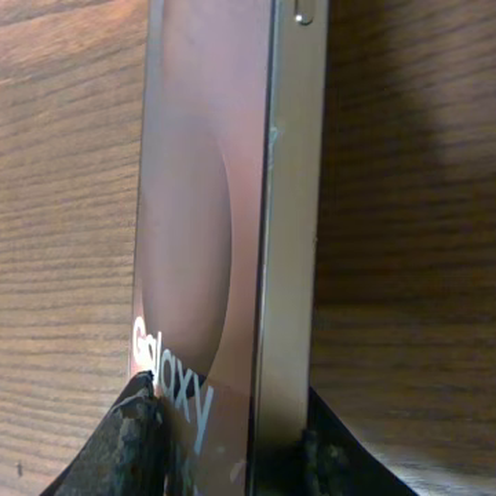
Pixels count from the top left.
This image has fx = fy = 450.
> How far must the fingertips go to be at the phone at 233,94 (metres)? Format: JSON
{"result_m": 0.06}
